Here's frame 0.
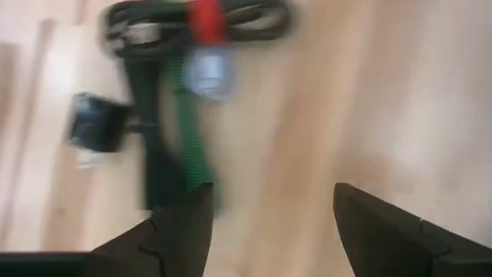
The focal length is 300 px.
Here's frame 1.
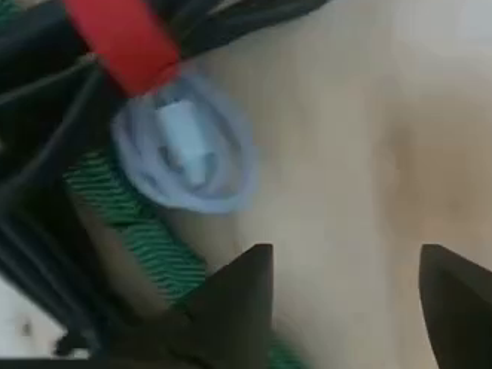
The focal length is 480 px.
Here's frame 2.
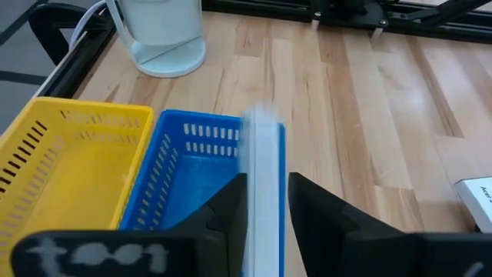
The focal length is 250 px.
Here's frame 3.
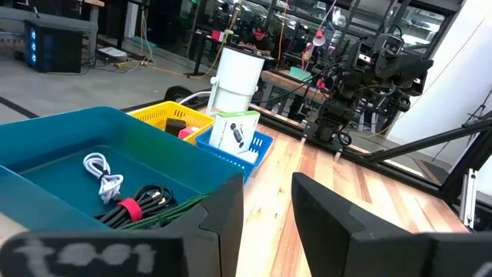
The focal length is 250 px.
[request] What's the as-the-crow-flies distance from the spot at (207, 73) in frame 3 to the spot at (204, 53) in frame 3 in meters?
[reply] 0.417
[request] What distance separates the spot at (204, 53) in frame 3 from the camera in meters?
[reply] 4.881
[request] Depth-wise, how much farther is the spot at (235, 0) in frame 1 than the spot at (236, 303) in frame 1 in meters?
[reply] 0.040
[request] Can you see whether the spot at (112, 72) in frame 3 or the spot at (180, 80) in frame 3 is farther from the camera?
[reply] spot at (180, 80) in frame 3
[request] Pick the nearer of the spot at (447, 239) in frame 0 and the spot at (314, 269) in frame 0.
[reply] spot at (447, 239) in frame 0
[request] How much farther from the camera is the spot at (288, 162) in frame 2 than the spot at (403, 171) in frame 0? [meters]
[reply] 0.086
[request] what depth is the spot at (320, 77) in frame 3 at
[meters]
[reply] 1.998
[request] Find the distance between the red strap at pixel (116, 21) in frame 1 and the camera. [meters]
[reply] 0.101
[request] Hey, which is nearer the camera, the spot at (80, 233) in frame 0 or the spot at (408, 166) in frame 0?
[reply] spot at (408, 166) in frame 0
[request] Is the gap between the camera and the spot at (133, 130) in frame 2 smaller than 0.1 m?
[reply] no
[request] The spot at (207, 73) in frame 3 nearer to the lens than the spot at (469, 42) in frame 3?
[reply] no
